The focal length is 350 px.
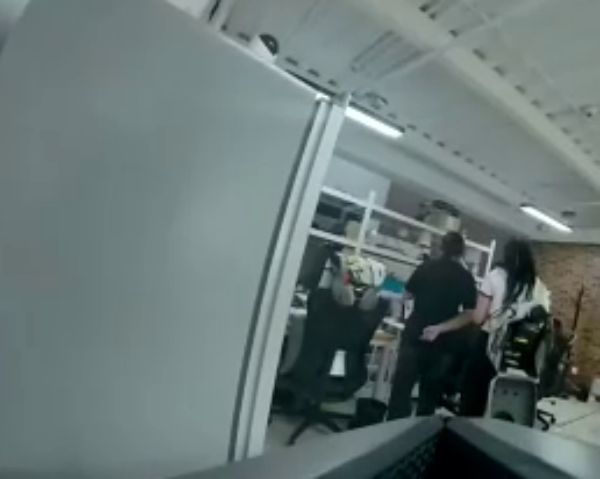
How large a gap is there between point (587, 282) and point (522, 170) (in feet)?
7.00

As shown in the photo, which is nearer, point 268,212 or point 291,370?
point 268,212

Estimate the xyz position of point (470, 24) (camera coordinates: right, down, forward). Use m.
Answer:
(0.992, -1.429, 1.875)

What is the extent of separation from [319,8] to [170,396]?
8.635 ft

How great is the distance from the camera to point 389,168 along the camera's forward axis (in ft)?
13.45

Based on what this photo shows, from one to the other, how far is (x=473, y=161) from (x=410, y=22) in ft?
8.42

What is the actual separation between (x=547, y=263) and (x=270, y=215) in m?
5.70

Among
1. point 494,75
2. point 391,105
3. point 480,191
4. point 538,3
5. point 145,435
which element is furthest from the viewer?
point 480,191

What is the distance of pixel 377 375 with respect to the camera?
99.21 inches

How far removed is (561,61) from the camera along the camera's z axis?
1751 millimetres

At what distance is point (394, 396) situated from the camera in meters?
2.25

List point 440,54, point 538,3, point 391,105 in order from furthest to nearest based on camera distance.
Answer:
point 391,105 > point 440,54 > point 538,3

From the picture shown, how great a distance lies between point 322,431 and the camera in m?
2.32

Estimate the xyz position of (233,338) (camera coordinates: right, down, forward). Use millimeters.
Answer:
(-116, 164, 618)

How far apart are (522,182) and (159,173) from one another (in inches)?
182.13

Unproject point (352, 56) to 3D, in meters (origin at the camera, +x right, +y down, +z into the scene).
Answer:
(0.358, -1.556, 2.833)

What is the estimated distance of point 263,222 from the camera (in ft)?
2.05

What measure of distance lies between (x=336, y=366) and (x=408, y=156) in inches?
114.37

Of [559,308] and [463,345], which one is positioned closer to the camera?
[463,345]

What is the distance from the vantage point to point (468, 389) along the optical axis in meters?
1.74

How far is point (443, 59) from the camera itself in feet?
6.90

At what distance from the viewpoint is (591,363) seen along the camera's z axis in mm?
3470

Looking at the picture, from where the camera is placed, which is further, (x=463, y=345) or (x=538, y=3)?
(x=463, y=345)
